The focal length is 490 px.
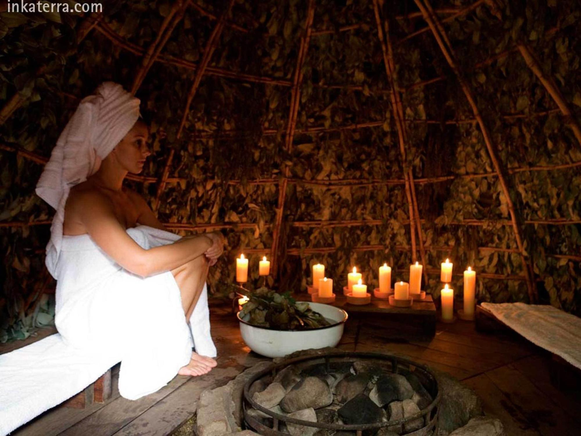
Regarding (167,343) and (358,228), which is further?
(358,228)

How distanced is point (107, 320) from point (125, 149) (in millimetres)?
761

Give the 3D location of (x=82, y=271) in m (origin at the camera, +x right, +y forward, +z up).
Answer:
(-0.83, 1.97, -0.21)

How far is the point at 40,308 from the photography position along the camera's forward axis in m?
2.65

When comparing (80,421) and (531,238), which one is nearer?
(80,421)

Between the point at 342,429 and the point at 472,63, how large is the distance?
2.46m

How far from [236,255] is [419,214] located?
4.52ft

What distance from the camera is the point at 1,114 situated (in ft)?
6.65

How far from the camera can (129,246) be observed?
6.16 ft

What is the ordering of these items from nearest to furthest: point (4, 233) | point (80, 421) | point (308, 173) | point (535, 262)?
point (80, 421) < point (4, 233) < point (535, 262) < point (308, 173)

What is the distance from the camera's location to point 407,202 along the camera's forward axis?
3631 millimetres

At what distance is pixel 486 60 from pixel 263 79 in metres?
1.40

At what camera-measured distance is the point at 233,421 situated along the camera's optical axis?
154 centimetres

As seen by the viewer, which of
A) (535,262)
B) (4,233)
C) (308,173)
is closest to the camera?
(4,233)

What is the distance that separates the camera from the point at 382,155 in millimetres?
3662

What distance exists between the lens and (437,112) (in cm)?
338

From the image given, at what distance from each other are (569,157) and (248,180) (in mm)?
2026

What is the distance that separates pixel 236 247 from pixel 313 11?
1.70 m

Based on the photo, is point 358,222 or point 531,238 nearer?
point 531,238

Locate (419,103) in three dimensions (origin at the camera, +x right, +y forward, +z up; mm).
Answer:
(892, 3396, 792)

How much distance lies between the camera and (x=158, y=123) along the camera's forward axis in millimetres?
3213

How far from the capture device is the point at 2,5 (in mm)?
1250

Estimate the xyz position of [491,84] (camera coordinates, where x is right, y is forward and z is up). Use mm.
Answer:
(1245, 3049, 828)
